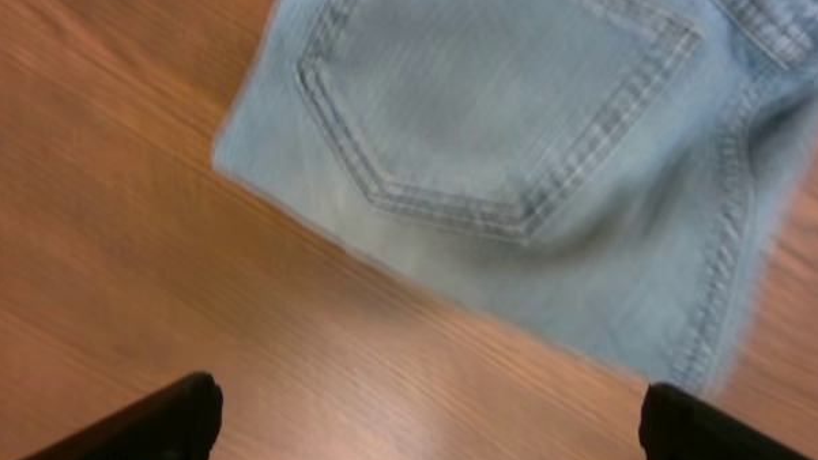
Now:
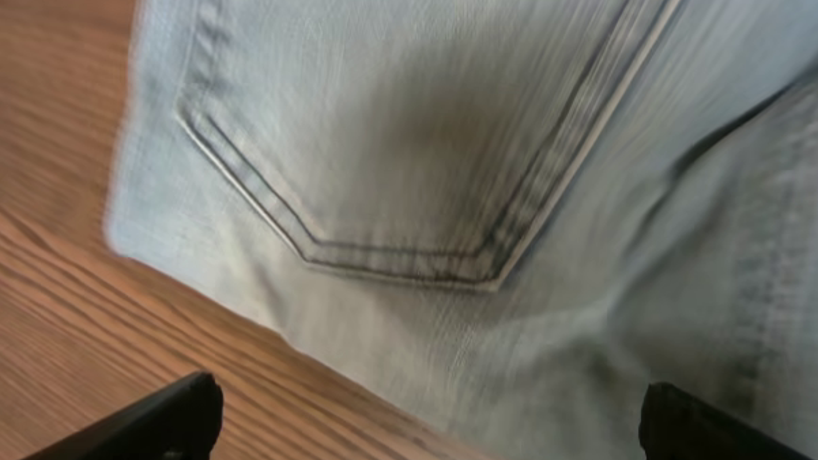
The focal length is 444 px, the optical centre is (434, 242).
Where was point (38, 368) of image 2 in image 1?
[114, 176]
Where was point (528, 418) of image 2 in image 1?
[546, 248]
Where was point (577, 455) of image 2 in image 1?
[571, 272]
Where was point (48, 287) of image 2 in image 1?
[134, 105]
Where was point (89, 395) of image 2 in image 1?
[170, 205]
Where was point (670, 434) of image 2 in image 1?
on the gripper
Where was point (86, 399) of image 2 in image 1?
[167, 208]
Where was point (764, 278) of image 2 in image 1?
[700, 177]
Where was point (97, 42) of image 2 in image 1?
out of view
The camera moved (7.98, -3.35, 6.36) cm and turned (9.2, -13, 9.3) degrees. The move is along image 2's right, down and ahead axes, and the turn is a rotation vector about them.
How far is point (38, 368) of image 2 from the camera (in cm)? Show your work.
Match in image 1: (114, 176)
Lens distortion: small
With the camera's turn undone = (114, 176) rotated by (-9.2, 13, -9.3) degrees = (248, 290)
Disparity in x = 248 - 38 = 210 px
Pixels from centre = 248 - 434 = -186 px
Depth = (focal length · move right - pixels from centre · move ahead) / disparity = (444 · 7.98 - (-186) · 6.36) / 210 = (3543.12 - (-1182.96)) / 210 = 4726.08 / 210 = 22.5 cm
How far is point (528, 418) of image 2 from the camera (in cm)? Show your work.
Match in image 1: (546, 248)
Lens distortion: small
With the camera's turn undone = (546, 248) rotated by (-9.2, 13, -9.3) degrees = (669, 295)
Disparity in x = 669 - 528 = 141 px
Pixels from centre = 669 - 434 = 235 px
Depth = (focal length · move right - pixels from centre · move ahead) / disparity = (444 · 7.98 - 235 · 6.36) / 141 = (3543.12 - 1494.6) / 141 = 2048.52 / 141 = 14.5 cm
